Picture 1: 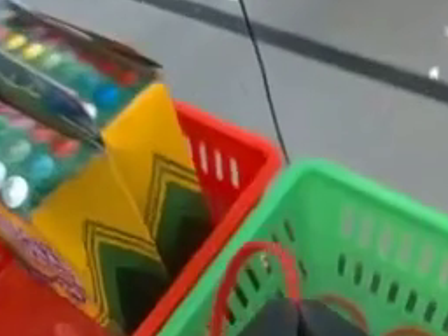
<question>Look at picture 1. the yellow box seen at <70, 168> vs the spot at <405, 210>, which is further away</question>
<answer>The spot at <405, 210> is deeper.</answer>
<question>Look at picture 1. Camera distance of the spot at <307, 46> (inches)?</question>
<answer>It's 68.9 inches away.</answer>
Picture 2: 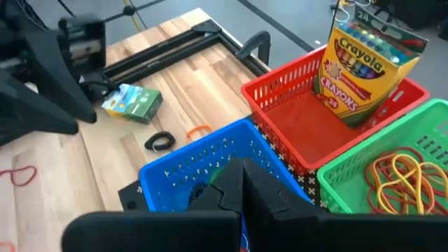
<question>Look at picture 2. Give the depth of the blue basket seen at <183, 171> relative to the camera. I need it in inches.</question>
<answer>Somewhere near 8.8 inches.</answer>
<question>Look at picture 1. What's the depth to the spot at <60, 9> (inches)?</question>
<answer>81.4 inches.</answer>
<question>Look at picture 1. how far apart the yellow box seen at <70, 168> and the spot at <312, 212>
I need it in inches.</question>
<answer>Roughly 3.4 inches.</answer>
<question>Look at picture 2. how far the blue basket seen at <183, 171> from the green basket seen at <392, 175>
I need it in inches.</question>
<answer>About 8.1 inches apart.</answer>
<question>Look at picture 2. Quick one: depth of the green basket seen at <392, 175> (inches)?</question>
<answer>About 8.7 inches.</answer>
